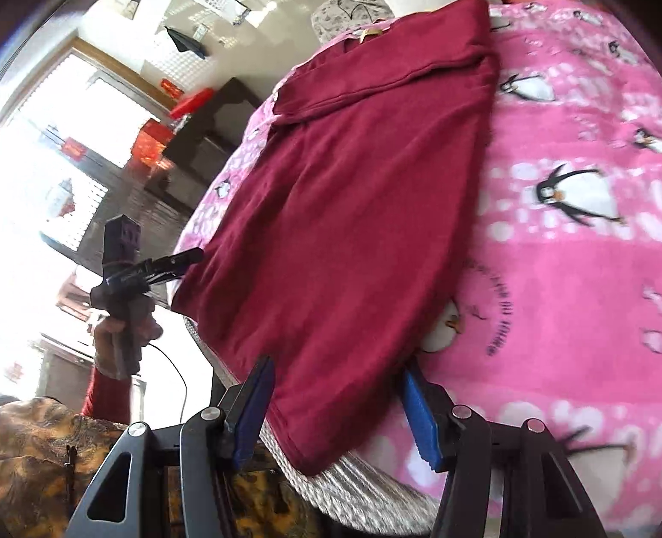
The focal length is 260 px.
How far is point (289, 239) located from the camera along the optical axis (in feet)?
0.700

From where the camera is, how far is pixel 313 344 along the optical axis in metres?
0.148

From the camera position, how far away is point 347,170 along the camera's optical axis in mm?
210

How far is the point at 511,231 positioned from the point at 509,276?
0.084ft

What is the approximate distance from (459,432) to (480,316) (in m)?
0.061

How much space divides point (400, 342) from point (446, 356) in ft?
0.076

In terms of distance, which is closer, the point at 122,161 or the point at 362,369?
the point at 362,369

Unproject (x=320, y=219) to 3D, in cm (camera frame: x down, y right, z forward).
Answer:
(-3.8, -0.8, 20.3)

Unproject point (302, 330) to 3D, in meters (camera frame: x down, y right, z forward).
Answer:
(0.038, -0.018, 0.161)

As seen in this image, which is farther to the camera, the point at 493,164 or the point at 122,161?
the point at 122,161

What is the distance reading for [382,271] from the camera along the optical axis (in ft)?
0.474

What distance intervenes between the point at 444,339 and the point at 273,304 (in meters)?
0.123

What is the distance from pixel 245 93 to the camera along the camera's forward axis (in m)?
1.614

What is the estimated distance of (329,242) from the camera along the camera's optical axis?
0.185 meters

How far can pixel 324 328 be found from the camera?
5.88 inches

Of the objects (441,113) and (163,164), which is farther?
(163,164)

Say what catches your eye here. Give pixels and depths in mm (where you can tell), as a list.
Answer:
- blanket (586, 269)
- garment (350, 196): 194 mm

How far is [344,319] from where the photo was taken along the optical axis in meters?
0.142
